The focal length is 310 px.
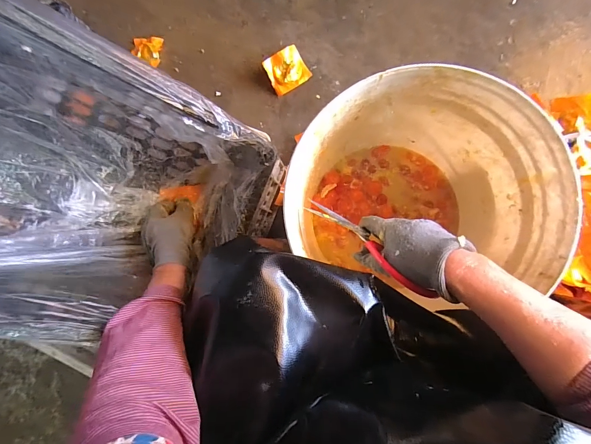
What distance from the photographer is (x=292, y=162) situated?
0.343 m

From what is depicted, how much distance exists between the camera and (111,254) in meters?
0.484

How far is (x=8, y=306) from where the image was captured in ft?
1.090

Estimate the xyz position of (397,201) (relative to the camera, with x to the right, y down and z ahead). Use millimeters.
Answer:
(195, -39, 581)

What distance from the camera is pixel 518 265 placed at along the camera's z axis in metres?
0.368

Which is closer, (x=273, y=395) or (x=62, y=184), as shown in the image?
(x=273, y=395)

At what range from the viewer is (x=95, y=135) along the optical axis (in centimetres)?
48.0

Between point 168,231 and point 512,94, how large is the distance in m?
0.471

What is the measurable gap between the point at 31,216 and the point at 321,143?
0.460 meters

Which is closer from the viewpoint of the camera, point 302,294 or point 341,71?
point 302,294

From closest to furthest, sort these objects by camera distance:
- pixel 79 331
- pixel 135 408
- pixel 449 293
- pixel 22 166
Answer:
pixel 135 408
pixel 449 293
pixel 79 331
pixel 22 166

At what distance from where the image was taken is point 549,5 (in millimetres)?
686

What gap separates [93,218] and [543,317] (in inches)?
23.58

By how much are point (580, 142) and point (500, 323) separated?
329 millimetres

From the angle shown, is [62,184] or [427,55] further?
[427,55]

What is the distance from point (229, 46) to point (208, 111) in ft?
1.603

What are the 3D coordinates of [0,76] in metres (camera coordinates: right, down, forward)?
(-0.369, -0.181, 0.382)

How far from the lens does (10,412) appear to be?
31.19 inches

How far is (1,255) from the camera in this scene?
0.380 m

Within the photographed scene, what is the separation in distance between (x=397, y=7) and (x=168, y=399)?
0.885 meters

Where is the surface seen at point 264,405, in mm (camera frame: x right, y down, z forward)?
(-29, 168, 282)

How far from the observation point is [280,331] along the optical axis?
297mm

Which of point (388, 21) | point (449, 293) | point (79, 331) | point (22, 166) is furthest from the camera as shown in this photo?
point (388, 21)
